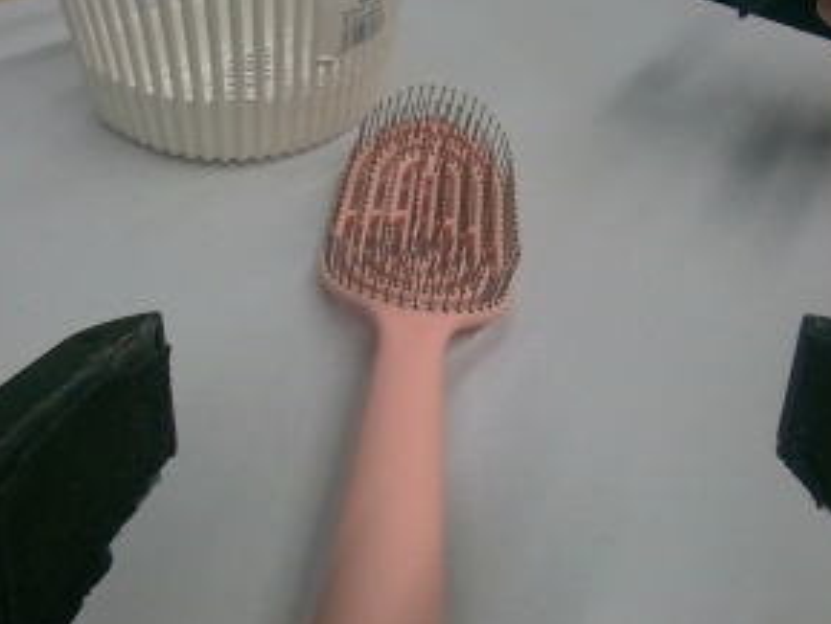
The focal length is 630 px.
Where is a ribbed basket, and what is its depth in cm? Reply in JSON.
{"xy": [234, 38], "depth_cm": 22.8}
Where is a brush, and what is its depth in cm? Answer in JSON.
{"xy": [421, 251], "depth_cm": 23.7}
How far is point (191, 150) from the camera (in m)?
0.263
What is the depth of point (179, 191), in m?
0.258
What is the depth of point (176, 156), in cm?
27.2
